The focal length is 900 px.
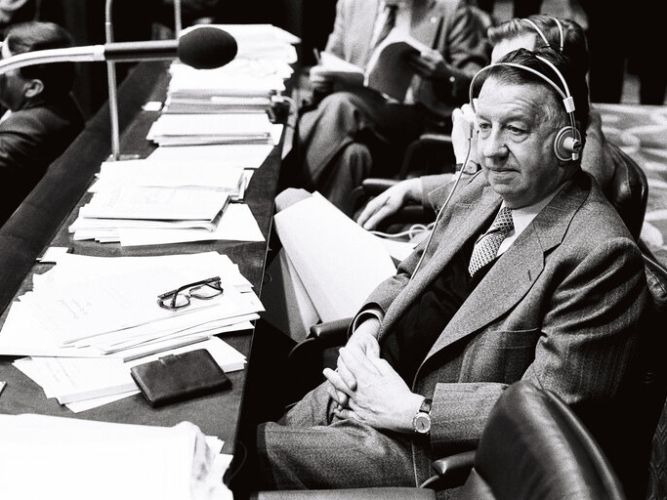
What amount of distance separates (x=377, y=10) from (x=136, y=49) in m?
2.66

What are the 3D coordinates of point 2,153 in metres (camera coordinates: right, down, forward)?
(-1.06, -0.31, 2.85)

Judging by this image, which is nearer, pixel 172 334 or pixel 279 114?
pixel 172 334

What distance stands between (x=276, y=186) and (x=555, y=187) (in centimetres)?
94

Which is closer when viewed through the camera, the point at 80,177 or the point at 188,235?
the point at 188,235

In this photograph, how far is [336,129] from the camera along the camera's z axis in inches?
138

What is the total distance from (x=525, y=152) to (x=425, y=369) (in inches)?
17.7

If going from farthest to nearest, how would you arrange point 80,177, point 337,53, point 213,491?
point 337,53 → point 80,177 → point 213,491

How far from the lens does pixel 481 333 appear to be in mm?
1663

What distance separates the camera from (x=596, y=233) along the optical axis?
1.59 meters

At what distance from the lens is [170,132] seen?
269cm

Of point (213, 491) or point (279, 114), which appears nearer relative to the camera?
point (213, 491)

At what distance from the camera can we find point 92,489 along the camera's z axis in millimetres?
1128

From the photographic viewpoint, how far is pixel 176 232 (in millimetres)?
2041

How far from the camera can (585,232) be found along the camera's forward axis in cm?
160

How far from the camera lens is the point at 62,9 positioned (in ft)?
17.8

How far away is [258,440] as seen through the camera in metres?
1.65

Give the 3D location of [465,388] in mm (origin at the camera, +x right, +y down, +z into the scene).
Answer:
(234, 245, 1601)

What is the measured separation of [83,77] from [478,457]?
481cm

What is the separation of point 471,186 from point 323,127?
61.5 inches

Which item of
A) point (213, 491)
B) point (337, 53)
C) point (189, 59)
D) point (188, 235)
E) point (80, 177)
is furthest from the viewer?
point (337, 53)

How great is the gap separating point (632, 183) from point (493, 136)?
642mm

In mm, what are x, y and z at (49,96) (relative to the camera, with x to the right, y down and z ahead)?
(-949, -514, 2988)
